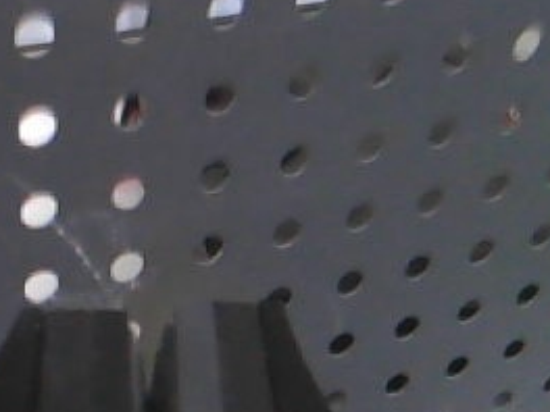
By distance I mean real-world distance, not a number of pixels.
<question>Tell me the distance between point column 476, row 78 and point column 455, row 57.</question>
<answer>About 0.8 cm.</answer>
<question>Depth order question: does point column 455, row 57 come after point column 265, row 410 going away from the camera?</question>
<answer>Yes.</answer>
<question>What's the range from the camera to point column 130, row 59?</question>
<answer>The depth is 16.7 cm.</answer>
